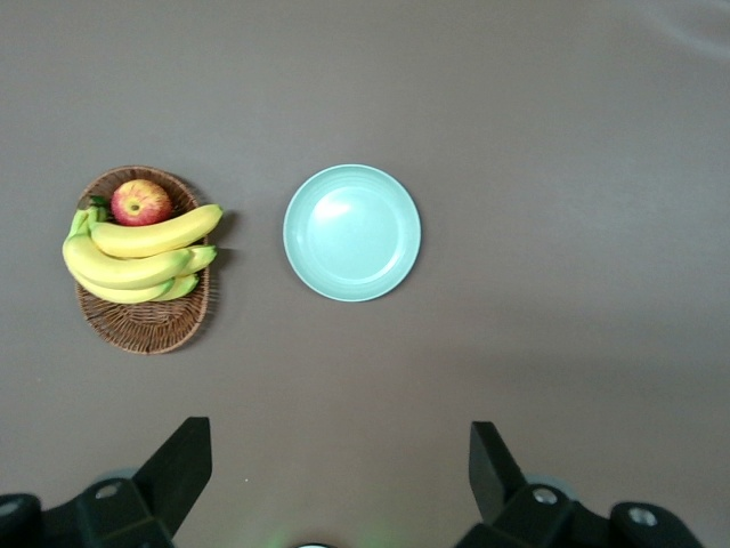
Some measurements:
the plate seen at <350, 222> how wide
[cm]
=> around 20.1 centimetres
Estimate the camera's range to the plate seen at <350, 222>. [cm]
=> around 66.3 centimetres
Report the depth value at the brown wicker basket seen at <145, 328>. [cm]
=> around 69.0 centimetres
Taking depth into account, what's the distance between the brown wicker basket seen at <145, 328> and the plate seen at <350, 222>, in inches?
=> around 14.3 inches
